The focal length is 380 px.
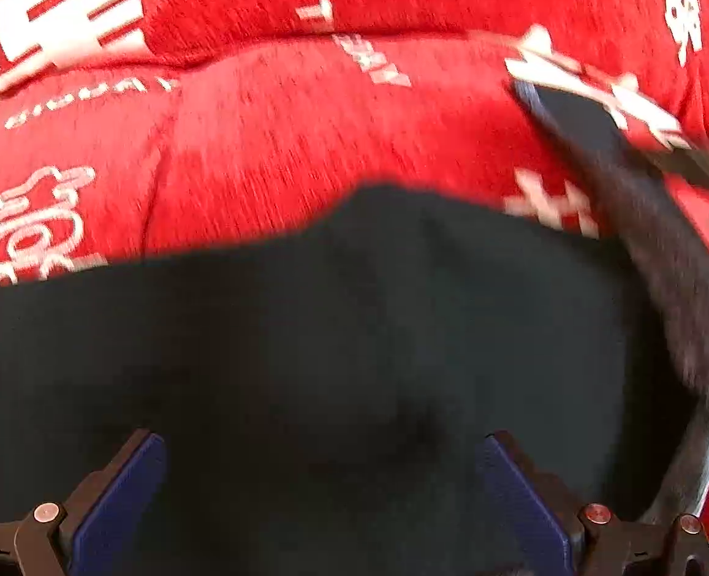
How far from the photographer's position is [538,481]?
7.7 cm

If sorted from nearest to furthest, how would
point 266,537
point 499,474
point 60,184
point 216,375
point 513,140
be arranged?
point 499,474 < point 266,537 < point 216,375 < point 60,184 < point 513,140

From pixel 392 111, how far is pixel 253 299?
0.631ft

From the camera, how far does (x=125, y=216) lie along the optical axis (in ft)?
0.705

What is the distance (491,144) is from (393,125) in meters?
0.073

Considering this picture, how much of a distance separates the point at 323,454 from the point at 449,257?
3.87 inches

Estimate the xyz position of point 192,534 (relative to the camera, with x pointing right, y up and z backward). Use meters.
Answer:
(-0.059, -0.091, -0.109)

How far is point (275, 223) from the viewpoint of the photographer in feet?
0.665

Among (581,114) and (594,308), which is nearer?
(594,308)

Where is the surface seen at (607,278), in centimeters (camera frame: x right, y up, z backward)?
(14.2, 0.8, -17.7)

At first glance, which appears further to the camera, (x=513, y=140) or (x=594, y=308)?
(x=513, y=140)

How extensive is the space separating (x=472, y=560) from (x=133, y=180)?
11.99 inches

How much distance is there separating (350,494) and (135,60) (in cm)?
45.0

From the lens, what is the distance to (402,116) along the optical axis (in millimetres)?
260

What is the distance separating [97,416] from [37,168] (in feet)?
0.765

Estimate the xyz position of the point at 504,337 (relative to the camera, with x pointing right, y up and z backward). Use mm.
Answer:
(66, -21, -157)

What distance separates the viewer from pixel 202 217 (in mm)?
210

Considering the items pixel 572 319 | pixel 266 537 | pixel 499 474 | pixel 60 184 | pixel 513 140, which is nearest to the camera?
pixel 499 474

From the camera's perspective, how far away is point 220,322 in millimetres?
146

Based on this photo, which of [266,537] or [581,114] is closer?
[266,537]

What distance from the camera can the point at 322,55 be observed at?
12.48 inches

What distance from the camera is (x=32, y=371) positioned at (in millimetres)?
117

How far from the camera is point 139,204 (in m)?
0.223
